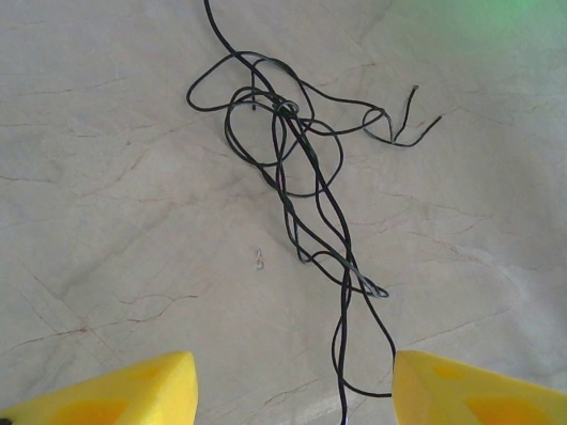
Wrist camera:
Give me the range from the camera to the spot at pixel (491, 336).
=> Approximately 28.9 cm.
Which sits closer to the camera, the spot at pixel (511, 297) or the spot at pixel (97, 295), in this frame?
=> The spot at pixel (97, 295).
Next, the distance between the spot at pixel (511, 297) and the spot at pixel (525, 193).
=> Approximately 8.7 cm.
